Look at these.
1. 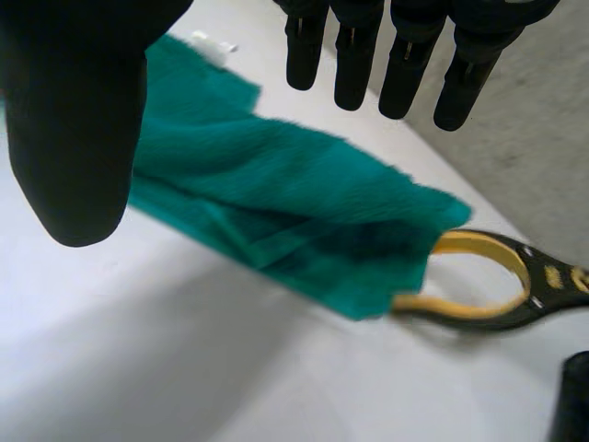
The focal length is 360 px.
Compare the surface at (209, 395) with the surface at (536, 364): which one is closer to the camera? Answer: The surface at (209, 395).
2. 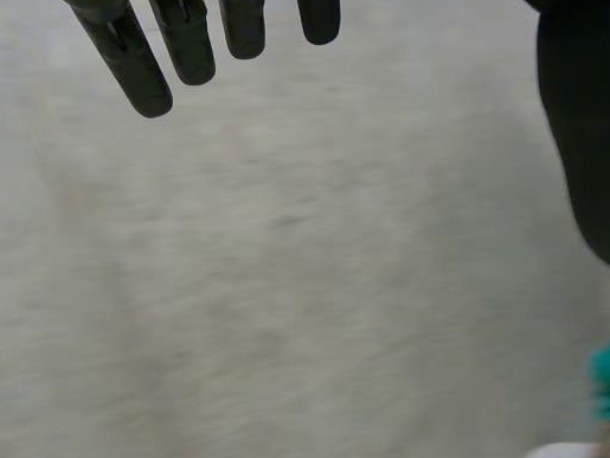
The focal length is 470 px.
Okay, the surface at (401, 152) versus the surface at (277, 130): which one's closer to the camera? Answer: The surface at (277, 130).
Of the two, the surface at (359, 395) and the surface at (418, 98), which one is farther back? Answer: The surface at (418, 98).
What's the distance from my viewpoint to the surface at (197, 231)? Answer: 72.3 cm.
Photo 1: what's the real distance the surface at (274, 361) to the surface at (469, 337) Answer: 20.3 cm.
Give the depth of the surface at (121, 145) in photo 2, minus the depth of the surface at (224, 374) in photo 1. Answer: 52.2 cm.
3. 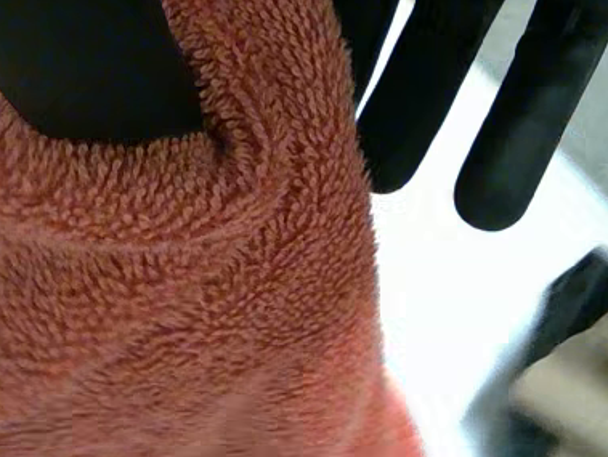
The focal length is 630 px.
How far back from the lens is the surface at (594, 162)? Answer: 64.1 cm.
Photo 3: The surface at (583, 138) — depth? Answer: 63.8 cm.
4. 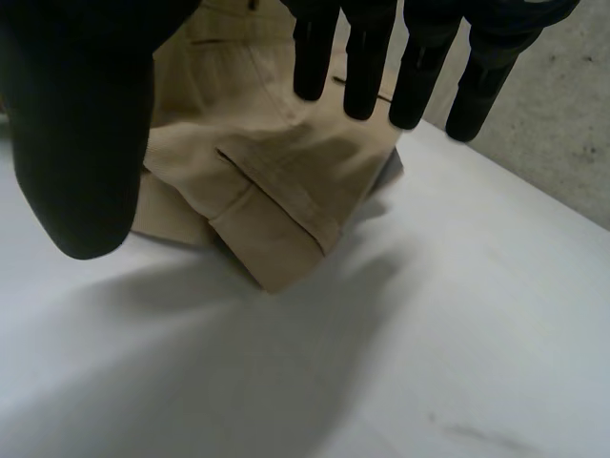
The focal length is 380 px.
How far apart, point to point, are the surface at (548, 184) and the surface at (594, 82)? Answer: 14.1 cm.
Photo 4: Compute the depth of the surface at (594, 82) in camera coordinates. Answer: 48.5 cm.
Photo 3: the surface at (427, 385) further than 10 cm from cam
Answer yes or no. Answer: Yes.
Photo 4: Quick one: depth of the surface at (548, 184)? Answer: 54.1 cm.
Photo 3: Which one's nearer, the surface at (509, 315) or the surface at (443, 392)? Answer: The surface at (443, 392).
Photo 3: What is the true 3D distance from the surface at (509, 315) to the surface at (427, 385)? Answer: 10.6 cm.
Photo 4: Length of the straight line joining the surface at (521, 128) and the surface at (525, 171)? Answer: 6.3 cm.
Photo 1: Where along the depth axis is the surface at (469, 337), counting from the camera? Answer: 32.2 cm.
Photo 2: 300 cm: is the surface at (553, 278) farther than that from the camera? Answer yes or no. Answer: No.
